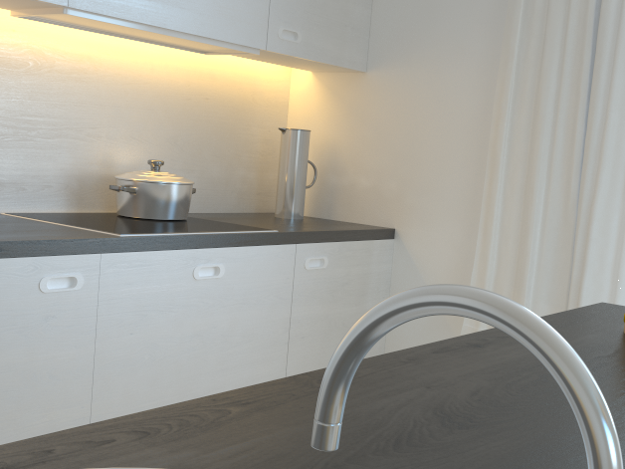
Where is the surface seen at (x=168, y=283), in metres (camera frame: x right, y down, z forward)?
(-0.41, 0.14, 2.52)

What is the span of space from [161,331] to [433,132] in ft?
4.42

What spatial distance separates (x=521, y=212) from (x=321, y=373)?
6.80ft

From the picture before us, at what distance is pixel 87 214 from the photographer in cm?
290

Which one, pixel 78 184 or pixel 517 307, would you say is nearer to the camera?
pixel 517 307

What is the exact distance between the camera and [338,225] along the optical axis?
3.34 metres

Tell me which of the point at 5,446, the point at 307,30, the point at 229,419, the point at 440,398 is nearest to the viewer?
the point at 5,446

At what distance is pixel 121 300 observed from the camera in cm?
239

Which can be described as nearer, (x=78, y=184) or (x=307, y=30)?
(x=78, y=184)

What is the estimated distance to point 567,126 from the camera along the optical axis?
2.90 metres

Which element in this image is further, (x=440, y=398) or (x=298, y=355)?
(x=298, y=355)

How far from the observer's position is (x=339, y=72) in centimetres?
356

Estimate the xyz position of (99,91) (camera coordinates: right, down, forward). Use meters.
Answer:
(-0.71, -0.48, 2.97)

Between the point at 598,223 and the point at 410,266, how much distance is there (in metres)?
0.81

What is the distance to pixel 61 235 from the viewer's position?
2.30 m

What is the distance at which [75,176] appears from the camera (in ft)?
9.63

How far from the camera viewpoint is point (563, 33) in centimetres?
291

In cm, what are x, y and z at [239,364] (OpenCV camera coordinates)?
(-23, 41, 279)

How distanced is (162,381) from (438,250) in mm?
1226

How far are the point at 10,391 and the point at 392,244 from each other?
5.46 ft

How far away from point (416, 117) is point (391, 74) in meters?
0.21

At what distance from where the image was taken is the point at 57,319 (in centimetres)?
223

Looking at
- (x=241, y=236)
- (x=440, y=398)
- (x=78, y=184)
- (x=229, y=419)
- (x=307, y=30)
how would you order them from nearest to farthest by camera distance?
(x=229, y=419)
(x=440, y=398)
(x=241, y=236)
(x=78, y=184)
(x=307, y=30)
